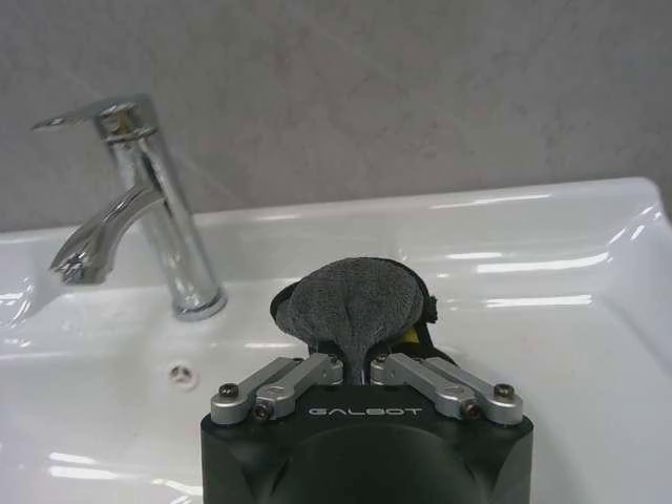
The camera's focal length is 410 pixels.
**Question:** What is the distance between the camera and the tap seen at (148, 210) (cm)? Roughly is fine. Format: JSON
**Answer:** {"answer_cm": 30}

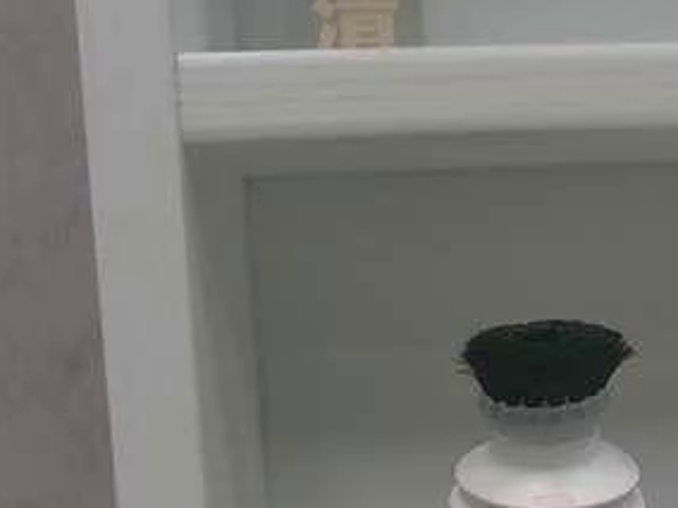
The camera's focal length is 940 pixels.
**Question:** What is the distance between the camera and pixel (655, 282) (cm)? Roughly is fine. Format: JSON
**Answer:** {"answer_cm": 28}

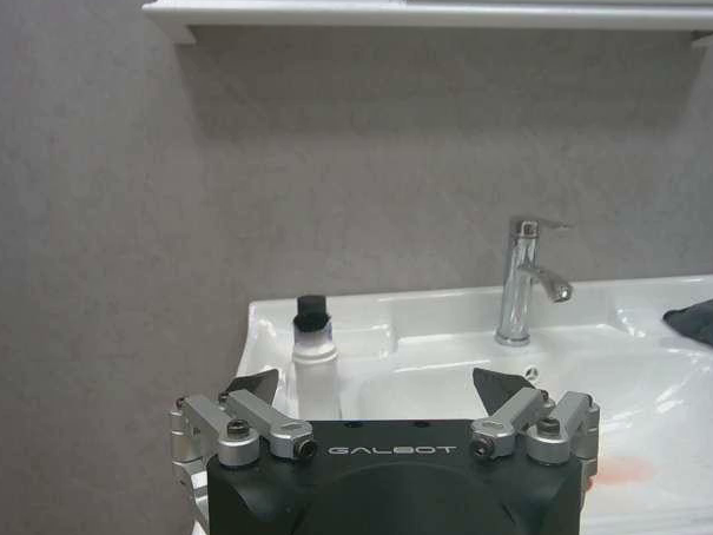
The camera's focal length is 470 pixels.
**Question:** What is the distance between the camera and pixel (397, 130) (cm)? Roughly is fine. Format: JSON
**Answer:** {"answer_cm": 68}

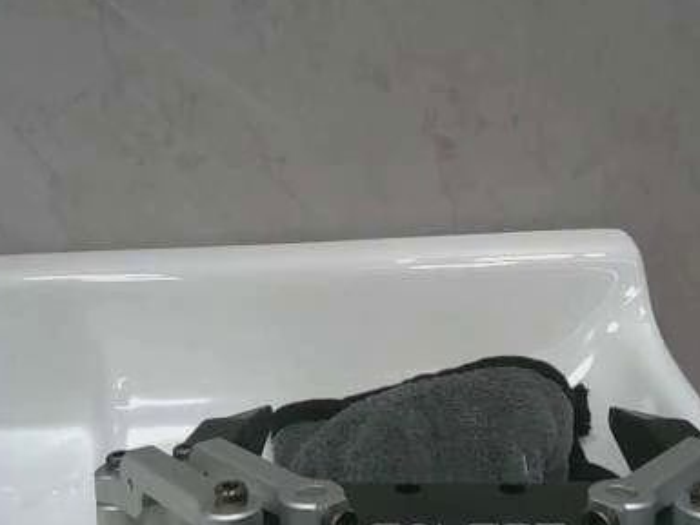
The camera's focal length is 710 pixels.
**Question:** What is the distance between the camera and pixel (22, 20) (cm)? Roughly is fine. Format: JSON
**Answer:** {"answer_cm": 26}

